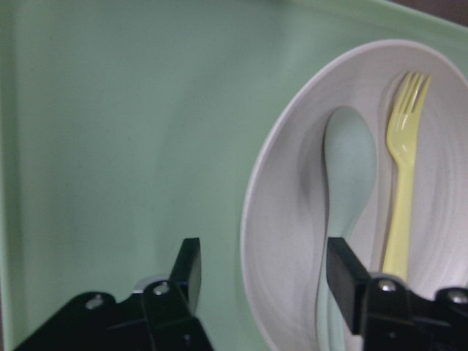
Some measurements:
the fork near column 400, row 212 lateral offset from jaws: right: 9 centimeters
